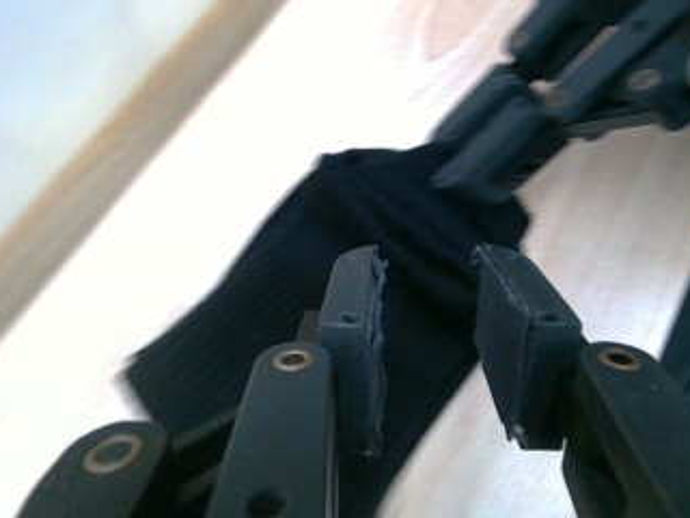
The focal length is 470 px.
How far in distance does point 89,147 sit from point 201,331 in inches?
3.66

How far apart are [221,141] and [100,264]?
0.064 m

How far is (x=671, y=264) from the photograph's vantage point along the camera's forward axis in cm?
17.2

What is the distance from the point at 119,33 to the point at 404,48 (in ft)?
0.358

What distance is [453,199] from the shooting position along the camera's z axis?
0.161 m

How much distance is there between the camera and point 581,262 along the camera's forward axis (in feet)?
0.568

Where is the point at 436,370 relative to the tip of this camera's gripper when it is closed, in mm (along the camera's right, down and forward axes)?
(12, 30, 43)

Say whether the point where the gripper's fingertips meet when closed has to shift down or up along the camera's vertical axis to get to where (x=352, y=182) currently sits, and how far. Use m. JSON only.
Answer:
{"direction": "up", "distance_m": 0.034}

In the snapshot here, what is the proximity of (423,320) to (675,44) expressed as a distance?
10.6 centimetres

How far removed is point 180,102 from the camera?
0.194 meters

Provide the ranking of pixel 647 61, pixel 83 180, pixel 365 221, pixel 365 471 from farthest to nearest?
pixel 83 180, pixel 365 221, pixel 365 471, pixel 647 61

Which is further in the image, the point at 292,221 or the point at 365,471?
the point at 292,221

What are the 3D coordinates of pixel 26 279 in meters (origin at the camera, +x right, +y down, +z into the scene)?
(-0.112, 0.007, 0.174)

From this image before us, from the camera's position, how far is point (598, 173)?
183 mm

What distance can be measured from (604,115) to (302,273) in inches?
4.14

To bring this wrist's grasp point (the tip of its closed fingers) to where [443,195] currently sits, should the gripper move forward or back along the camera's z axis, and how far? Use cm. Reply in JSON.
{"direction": "forward", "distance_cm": 4.9}

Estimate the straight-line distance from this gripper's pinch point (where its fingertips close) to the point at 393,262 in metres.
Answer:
0.045

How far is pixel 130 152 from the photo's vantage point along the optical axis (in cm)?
18.8

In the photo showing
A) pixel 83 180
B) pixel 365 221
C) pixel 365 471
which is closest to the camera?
pixel 365 471

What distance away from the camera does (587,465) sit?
0.209 feet

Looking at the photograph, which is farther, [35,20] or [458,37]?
[458,37]

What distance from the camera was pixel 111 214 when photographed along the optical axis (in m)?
0.181

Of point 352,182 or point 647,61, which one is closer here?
point 647,61

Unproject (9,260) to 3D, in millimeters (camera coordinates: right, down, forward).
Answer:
(-119, 0, 177)

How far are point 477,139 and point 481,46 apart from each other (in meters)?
0.075

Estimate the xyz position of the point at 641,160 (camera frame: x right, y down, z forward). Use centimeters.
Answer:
(12.3, -4.1, 18.5)

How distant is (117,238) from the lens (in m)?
0.178
